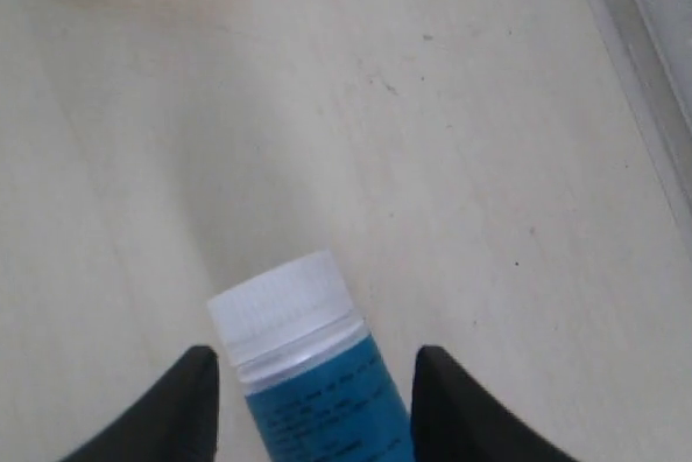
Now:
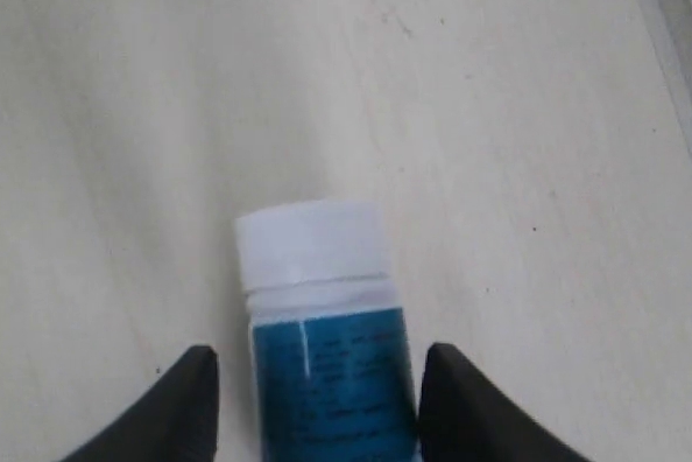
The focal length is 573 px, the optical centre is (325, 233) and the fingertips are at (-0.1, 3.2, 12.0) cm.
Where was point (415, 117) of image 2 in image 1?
[401, 166]
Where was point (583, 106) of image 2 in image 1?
[557, 148]
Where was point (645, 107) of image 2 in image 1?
[617, 146]
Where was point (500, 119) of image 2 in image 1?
[480, 164]
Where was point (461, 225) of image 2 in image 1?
[448, 264]
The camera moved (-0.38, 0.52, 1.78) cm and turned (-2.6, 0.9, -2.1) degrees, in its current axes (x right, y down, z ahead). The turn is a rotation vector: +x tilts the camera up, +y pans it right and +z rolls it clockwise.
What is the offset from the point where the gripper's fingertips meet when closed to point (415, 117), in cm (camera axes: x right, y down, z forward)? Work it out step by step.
Match in image 1: (401, 166)
Lens distortion: small
Corrected for the turn = (401, 166) rotated by (2.6, -0.9, 2.1) degrees = (395, 142)
Disparity in y = 142 − 117 = 25 px
Pixels from centre = 142 − 233 = -91 px
Depth = (focal length × move down − pixels from centre × move ahead) ÷ disparity = (573 × 0.52 − (-91) × 1.78) ÷ 25 = (297.96 − (-161.98)) ÷ 25 = 459.94 ÷ 25 = 18.4 cm
Right of the camera = (x − centre x) × depth ÷ focal length = (415 − 325) × 18.4 ÷ 573 = 2.9 cm
Down from the camera = (y − centre y) × depth ÷ focal length = (117 − 233) × 18.4 ÷ 573 = -3.7 cm
From the fingertips = (right, down, depth) − fingertips = (2.9, -3.7, 18.4) − (-0.1, 3.2, 12.0) = (3.0, -6.9, 6.4) cm
Between the fingers? no
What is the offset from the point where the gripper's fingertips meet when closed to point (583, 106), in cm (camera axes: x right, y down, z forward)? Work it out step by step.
Match in image 1: (557, 148)
Lens distortion: small
Corrected for the turn = (557, 148) rotated by (2.6, -0.9, 2.1) degrees = (552, 130)
Disparity in x = 552 − 583 = -31 px
Pixels from centre = 552 − 325 = 227 px
Depth = (focal length × move right − pixels from centre × move ahead) ÷ disparity = (573 × (-0.38) − 227 × 1.78) ÷ (-31) = (-217.74 − 404.06) ÷ (-31) = -621.8 ÷ (-31) = 20.1 cm
Right of the camera = (x − centre x) × depth ÷ focal length = (583 − 325) × 20.1 ÷ 573 = 9.1 cm
Down from the camera = (y − centre y) × depth ÷ focal length = (106 − 233) × 20.1 ÷ 573 = -4.5 cm
From the fingertips = (right, down, depth) − fingertips = (9.1, -4.5, 20.1) − (-0.1, 3.2, 12.0) = (9.2, -7.7, 8.1) cm
Between the fingers? no
